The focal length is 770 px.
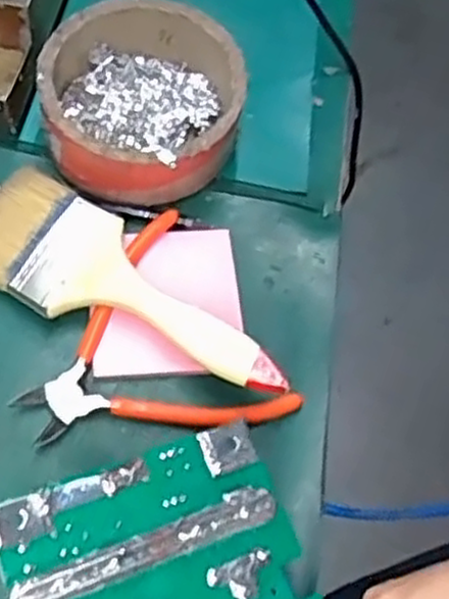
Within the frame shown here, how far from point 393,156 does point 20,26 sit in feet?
3.722

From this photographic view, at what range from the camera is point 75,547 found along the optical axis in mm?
335

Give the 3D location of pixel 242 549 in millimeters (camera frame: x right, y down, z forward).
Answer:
(7, 110, 361)

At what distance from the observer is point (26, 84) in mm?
456

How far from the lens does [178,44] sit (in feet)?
1.613

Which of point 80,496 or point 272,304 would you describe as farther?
point 272,304

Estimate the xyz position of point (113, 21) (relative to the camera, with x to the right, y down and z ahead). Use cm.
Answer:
(-7.0, -17.7, 47.5)

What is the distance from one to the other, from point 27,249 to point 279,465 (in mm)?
182

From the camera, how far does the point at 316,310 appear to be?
1.520 feet

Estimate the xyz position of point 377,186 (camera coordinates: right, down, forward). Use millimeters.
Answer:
(283, -215, 1479)

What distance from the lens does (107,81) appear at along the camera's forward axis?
0.488m

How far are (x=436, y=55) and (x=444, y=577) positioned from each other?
1.383 metres

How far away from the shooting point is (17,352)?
1.427 ft

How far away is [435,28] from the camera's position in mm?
1562

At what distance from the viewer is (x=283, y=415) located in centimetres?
43.4

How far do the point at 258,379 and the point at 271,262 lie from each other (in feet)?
0.295

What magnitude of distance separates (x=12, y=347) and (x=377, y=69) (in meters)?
1.209

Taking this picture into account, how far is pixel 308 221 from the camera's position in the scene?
487mm

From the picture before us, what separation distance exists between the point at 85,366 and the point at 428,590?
194 mm
